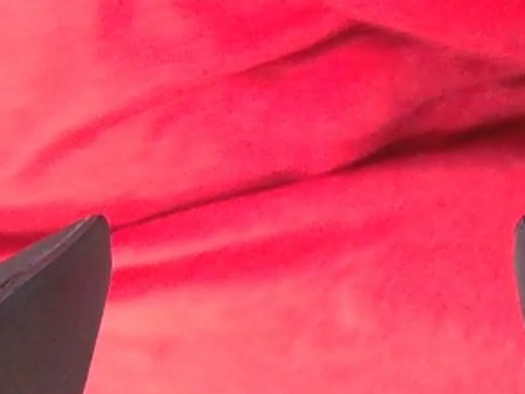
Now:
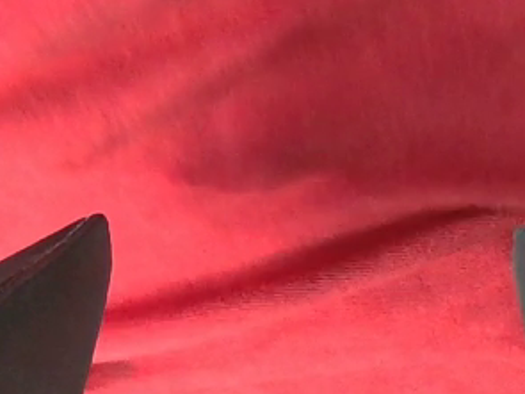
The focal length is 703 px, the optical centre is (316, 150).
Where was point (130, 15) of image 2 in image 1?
[292, 222]
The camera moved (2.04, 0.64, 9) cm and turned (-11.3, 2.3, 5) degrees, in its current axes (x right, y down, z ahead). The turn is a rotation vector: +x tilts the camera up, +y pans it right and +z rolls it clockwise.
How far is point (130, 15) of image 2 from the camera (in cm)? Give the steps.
Match in image 1: (292, 222)
Lens distortion: small
Corrected for the turn = (292, 222) rotated by (11.3, -2.3, -5) degrees = (264, 86)
Shift in x = 264 - 130 = 134 px
Pixels from centre = 264 - 316 = -52 px
Depth = (focal length · move right - pixels from centre · move ahead) / shift = (703 · 2.04 - (-52) · 9) / 134 = (1434.12 - (-468)) / 134 = 1902.12 / 134 = 14.2 cm
